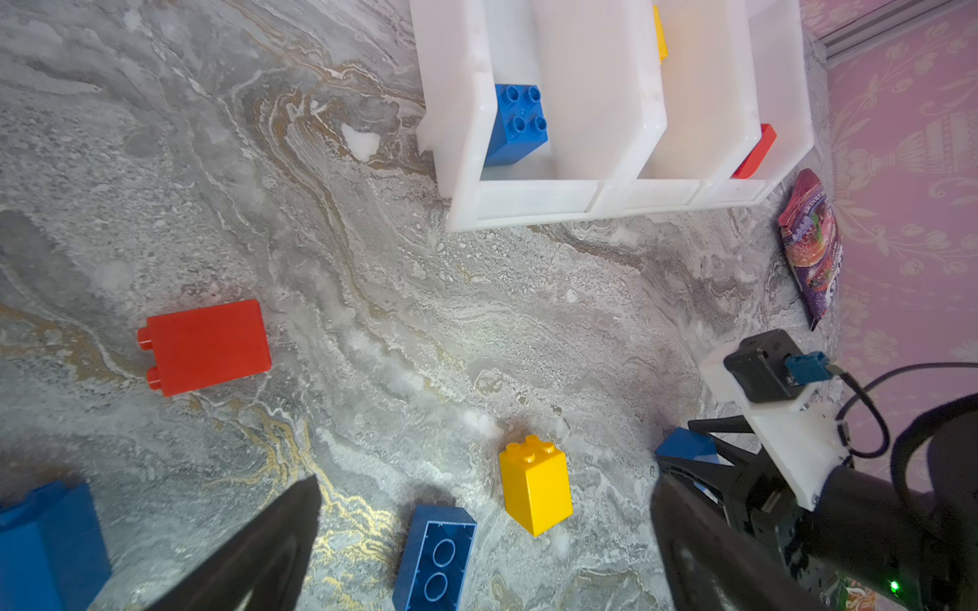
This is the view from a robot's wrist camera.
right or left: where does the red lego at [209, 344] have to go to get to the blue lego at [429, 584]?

right

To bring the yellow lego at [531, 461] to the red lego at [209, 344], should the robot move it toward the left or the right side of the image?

left

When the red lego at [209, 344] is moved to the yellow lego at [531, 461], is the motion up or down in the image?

down

